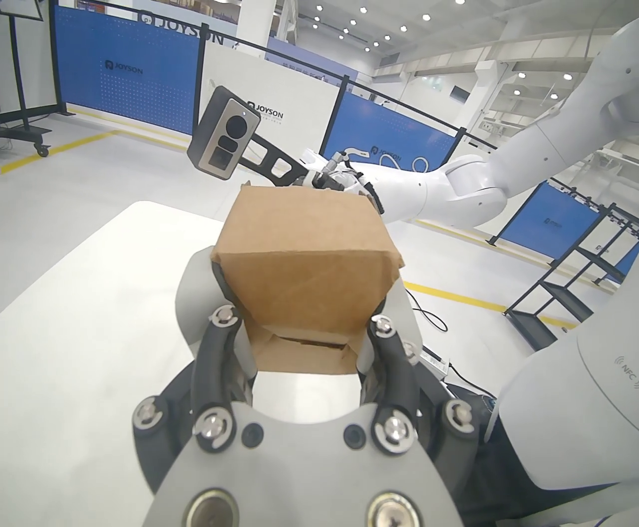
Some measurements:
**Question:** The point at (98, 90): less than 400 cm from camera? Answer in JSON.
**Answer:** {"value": true}

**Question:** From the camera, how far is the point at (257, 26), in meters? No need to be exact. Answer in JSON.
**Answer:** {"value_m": 3.20}

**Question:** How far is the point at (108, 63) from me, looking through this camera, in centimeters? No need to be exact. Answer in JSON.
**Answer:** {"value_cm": 216}

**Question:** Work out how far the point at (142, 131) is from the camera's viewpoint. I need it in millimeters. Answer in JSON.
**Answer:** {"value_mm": 2597}

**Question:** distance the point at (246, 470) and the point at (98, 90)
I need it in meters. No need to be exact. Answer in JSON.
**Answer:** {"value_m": 3.67}

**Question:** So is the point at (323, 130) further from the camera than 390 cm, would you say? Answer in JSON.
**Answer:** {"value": false}

